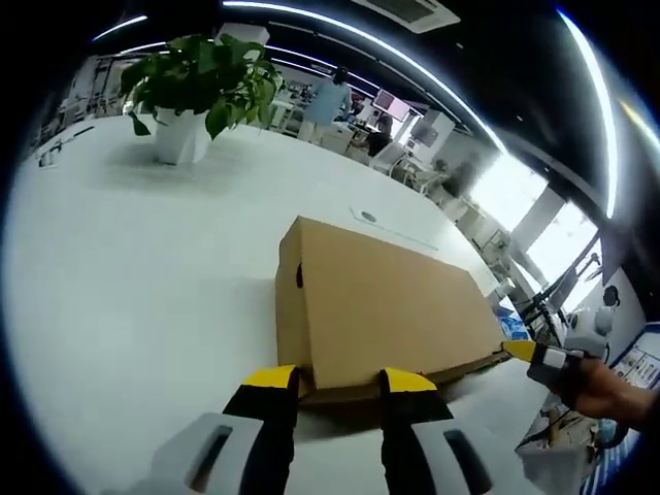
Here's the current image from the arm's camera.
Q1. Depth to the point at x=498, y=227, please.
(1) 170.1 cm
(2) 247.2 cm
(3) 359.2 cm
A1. 3

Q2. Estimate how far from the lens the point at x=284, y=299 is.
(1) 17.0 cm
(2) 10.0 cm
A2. 1

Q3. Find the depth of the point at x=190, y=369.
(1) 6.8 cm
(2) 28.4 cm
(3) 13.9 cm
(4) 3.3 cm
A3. 3

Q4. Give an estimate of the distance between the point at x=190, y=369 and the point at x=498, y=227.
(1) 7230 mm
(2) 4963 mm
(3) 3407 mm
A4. 2

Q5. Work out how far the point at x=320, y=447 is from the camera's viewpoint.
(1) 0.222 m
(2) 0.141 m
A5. 2

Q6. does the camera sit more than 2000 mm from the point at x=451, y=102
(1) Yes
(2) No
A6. 1

